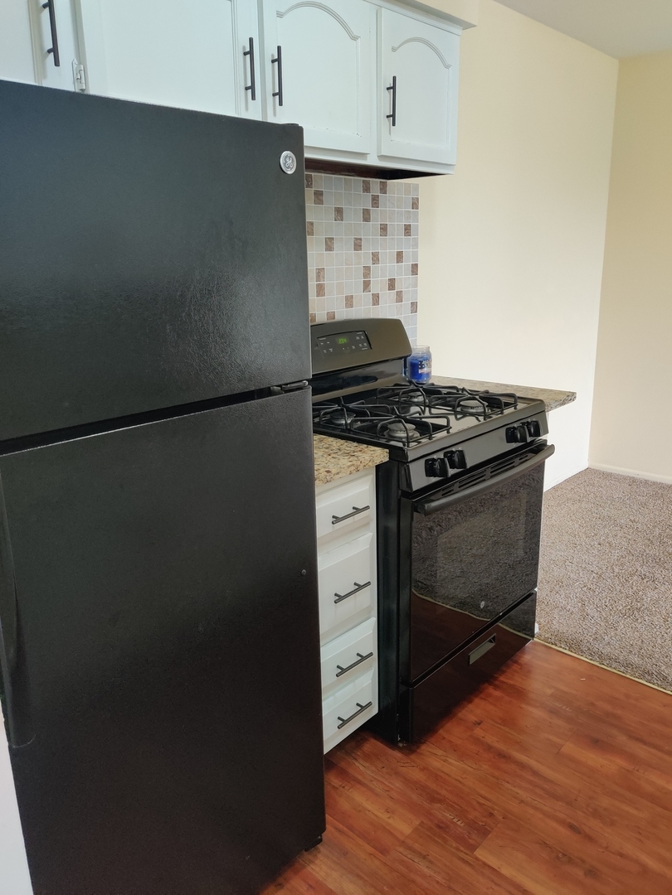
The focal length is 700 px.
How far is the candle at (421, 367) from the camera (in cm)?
280.0
